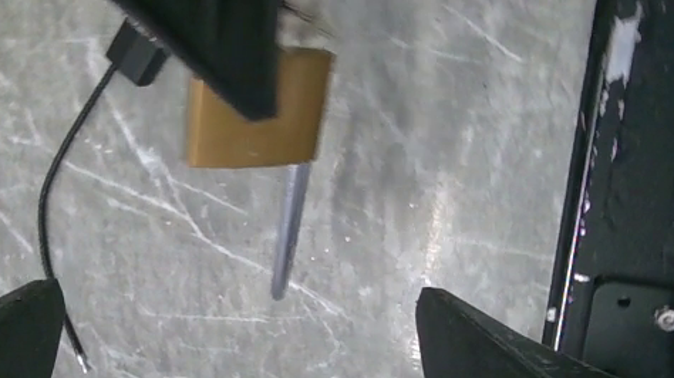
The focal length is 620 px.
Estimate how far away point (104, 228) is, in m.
0.447
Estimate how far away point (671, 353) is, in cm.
31.5
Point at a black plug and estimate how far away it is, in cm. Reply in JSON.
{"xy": [138, 57], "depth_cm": 39.1}
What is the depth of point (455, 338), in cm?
11.9
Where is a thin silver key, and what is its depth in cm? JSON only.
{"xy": [297, 172], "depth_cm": 26.7}
